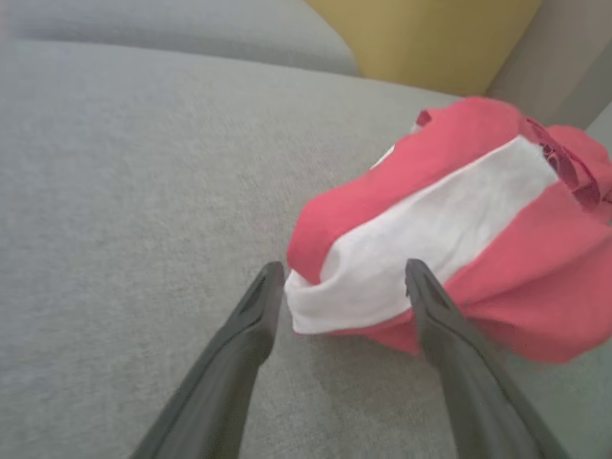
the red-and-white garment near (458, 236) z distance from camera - 5in
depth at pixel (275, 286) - 4in
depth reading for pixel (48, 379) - 5in
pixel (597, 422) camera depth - 7in
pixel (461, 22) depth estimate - 22in
